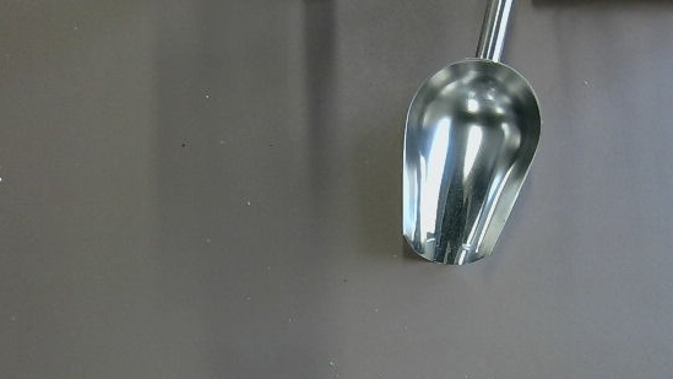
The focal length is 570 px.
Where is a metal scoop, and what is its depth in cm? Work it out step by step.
Position in the image: (473, 115)
Endpoints: (459, 263), (483, 23)
Span in pixels = √((483 − 459)² + (263 − 23)²) = 241 px
Actual span ≈ 17.4 cm
Distance = focal length × actual span / span in pixels = 570 × 17.4 / 241 = 41.2 cm
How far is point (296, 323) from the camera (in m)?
0.436
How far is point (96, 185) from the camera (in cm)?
44.8
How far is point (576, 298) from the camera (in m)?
0.432
